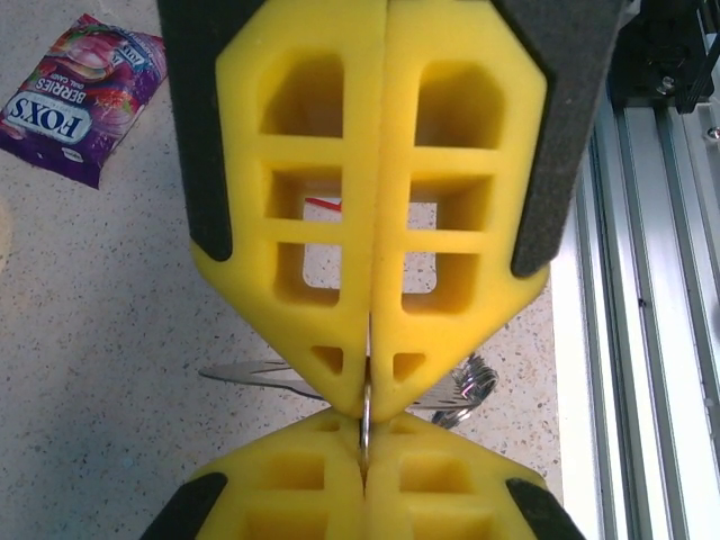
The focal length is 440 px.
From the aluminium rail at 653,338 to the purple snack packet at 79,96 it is 0.498 m.
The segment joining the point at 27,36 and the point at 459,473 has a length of 0.627 m.
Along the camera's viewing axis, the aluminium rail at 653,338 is 0.280 m out.
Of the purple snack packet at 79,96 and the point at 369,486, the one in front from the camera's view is the point at 369,486.
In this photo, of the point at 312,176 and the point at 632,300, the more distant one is the point at 632,300.
